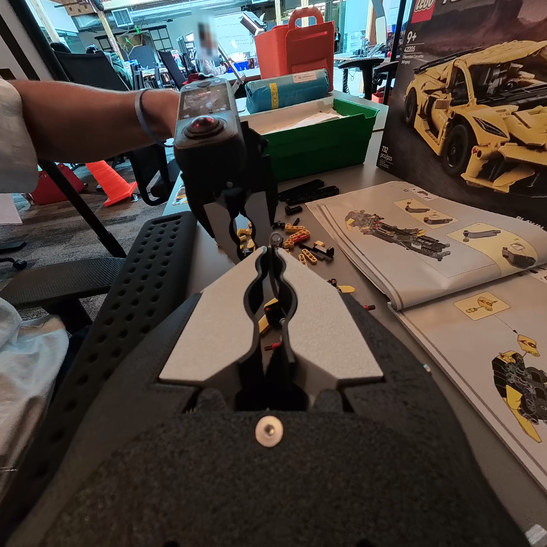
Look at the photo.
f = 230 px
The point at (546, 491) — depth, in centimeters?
14.0 centimeters
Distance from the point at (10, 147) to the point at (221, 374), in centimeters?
35.6 centimeters
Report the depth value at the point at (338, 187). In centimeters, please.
46.2 centimeters
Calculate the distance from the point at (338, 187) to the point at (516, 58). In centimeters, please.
25.8 centimeters
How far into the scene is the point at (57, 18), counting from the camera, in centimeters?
419.6 centimeters
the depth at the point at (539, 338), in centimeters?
20.2 centimeters
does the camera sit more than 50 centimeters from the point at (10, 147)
no
